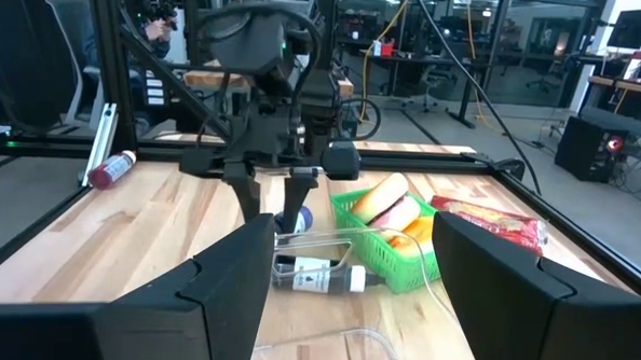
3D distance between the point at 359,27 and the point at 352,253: 3923 mm
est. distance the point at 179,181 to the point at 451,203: 453 mm
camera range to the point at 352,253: 445 mm
